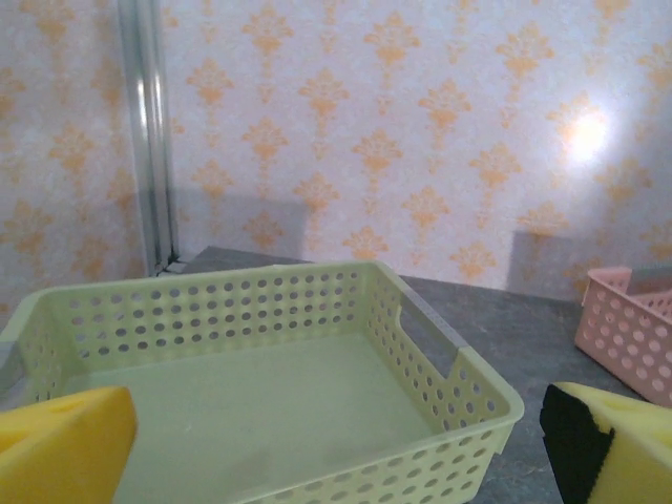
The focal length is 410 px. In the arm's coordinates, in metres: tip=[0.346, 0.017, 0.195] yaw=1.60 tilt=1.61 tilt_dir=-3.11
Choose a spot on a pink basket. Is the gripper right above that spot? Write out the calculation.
Pink basket: at (624, 333)
Spot straight below the gripper: below the image
Offset right in the image ≈ 0.282 m
Offset up in the image ≈ 0.252 m
Image right, in the arm's axes = (cos(yaw), sin(yaw)) = (cos(1.60), sin(1.60)) = (-0.029, 1.000)
Image up, in the arm's axes = (-sin(yaw), cos(yaw)) = (-1.000, -0.029)
Move = offset right × image right + offset up × image up = 0.282 × (-0.029, 1.000) + 0.252 × (-1.000, -0.029) = (-0.260, 0.275) m
Goal = tip + move = (0.346, 0.017) + (-0.260, 0.275) = (0.086, 0.292) m
Distance to move = √((-0.260)² + 0.275²) = 0.378 m
Lined up (within 0.02 m)? 0.378 ≥ 0.02, so no
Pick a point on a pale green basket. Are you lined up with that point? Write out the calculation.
Pale green basket: at (278, 380)
Spot straight below the gripper: below the image
Offset right in the image ≈ -0.032 m
Offset up in the image ≈ 0.212 m
Image right, in the arm's axes = (cos(yaw), sin(yaw)) = (cos(1.60), sin(1.60)) = (-0.029, 1.000)
Image up, in the arm's axes = (-sin(yaw), cos(yaw)) = (-1.000, -0.029)
Move = offset right × image right + offset up × image up = -0.032 × (-0.029, 1.000) + 0.212 × (-1.000, -0.029) = (-0.211, -0.038) m
Goal = tip + move = (0.346, 0.017) + (-0.211, -0.038) = (0.135, -0.021) m
Distance to move = √((-0.211)² + (-0.038)²) = 0.214 m
Lined up (within 0.02 m)? 0.214 ≥ 0.02, so no
